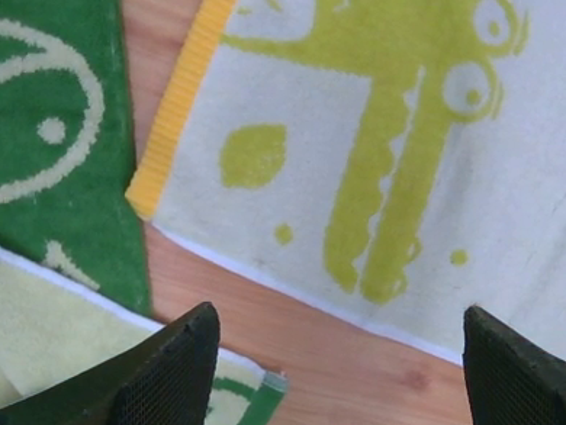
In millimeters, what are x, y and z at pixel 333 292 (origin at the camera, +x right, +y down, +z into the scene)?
(27, 43, 303)

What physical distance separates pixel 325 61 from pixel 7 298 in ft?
0.611

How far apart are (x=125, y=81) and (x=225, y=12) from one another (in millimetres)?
57

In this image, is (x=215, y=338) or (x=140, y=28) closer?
(x=215, y=338)

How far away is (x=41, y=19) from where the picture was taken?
0.866ft

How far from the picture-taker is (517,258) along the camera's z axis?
308 millimetres

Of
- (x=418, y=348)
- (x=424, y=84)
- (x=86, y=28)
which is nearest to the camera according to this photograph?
(x=86, y=28)

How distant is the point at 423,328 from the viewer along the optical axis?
1.019 feet

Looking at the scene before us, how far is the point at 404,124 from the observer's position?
0.953ft

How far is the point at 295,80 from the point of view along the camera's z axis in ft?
0.928

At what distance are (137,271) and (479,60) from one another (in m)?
0.202

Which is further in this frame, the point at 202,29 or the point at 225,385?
the point at 225,385

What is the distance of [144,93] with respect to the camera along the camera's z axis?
28.0cm

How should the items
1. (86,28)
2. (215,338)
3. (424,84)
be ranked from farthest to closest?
(424,84) > (86,28) > (215,338)

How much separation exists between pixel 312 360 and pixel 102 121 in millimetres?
162

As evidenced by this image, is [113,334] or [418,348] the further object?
[418,348]

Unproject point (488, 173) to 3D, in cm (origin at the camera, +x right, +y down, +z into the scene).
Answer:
(11.1, -2.1, 29.7)

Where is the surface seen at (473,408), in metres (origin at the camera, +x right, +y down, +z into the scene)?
(0.044, 0.046, 0.126)

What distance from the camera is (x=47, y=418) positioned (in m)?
0.076

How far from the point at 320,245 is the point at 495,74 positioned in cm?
12.7

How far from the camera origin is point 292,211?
0.294 meters

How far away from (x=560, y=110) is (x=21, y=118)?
0.879 ft

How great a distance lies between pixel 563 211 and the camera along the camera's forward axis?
305 millimetres
